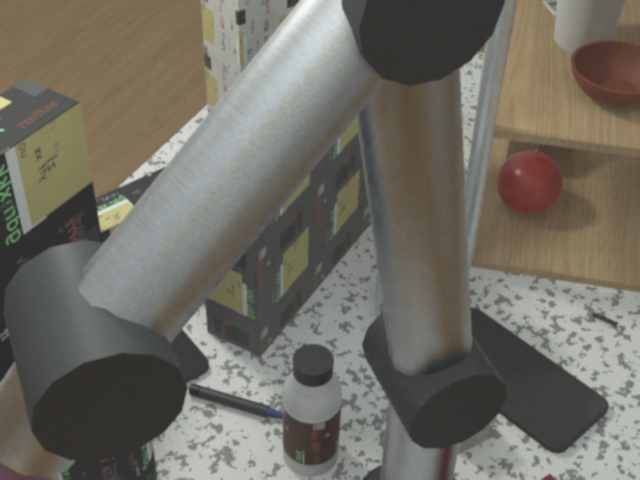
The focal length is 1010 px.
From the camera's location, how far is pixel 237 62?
3.124ft

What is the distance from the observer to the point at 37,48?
2.450 m

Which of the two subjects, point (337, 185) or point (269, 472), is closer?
point (269, 472)

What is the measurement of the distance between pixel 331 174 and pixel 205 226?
463 millimetres

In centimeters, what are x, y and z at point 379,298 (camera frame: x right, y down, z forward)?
(5.3, 5.2, 89.8)

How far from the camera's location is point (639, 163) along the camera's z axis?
1086 millimetres

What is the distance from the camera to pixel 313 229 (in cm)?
88.4

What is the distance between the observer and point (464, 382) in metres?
0.591

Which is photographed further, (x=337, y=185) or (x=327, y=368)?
(x=337, y=185)

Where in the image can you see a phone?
(538, 388)

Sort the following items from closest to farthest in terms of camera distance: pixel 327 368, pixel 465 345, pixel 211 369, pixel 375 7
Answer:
pixel 375 7 → pixel 465 345 → pixel 327 368 → pixel 211 369

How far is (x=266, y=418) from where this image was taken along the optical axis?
0.834 metres

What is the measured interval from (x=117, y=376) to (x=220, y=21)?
1.951ft

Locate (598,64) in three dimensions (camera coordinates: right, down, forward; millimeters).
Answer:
(253, -160, 923)

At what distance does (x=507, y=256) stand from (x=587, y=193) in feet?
0.449

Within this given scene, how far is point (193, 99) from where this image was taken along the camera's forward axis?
230.6 centimetres

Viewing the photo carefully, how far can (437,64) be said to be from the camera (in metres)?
0.427

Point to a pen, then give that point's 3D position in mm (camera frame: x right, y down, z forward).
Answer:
(234, 401), at (-70, 133, 834)

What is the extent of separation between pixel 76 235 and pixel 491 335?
1.207 ft
